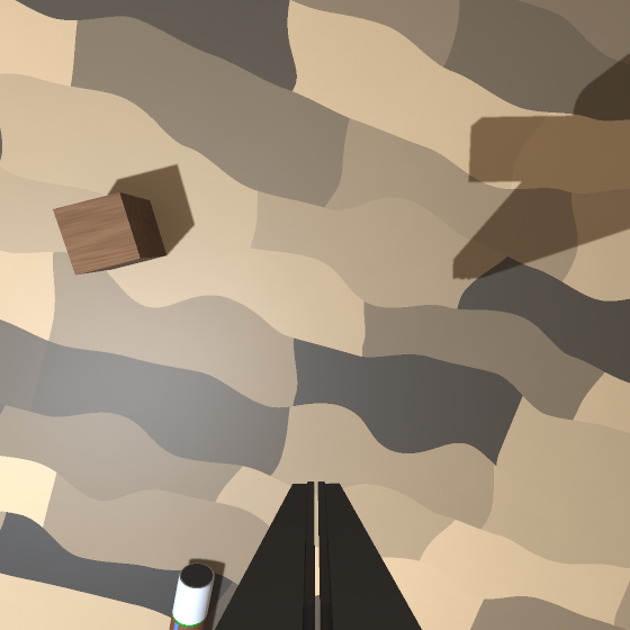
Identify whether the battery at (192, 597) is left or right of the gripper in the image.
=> Looks like left.
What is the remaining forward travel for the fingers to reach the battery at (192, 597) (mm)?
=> Estimated 105 mm.
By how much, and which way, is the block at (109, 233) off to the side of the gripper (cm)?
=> For the block at (109, 233): 8.2 cm to the left.
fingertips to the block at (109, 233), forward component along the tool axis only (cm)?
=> 8.5 cm.
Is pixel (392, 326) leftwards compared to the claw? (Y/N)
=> N
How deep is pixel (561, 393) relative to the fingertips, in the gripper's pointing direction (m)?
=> Close to 0.128 m.
